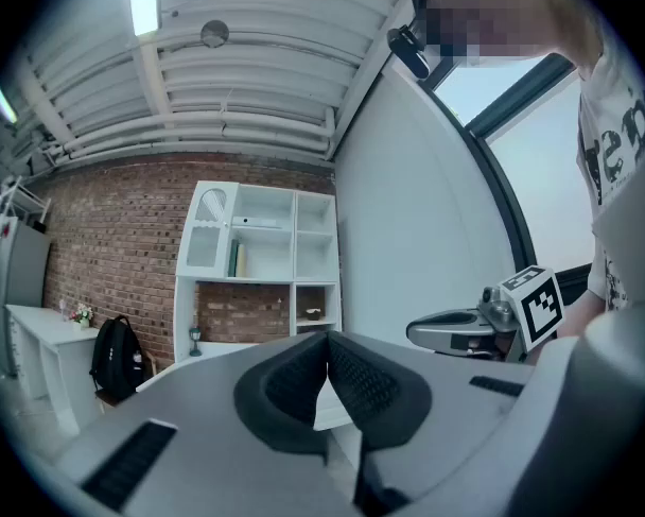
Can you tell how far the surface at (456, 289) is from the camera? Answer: Around 56.0 cm.
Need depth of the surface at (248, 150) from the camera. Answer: About 141.6 cm from the camera.
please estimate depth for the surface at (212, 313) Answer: 106.9 cm.
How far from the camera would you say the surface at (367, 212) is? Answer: Roughly 119.8 cm from the viewpoint.
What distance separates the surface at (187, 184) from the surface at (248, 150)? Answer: Estimated: 71.2 cm.
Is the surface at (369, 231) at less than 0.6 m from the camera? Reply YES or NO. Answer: NO
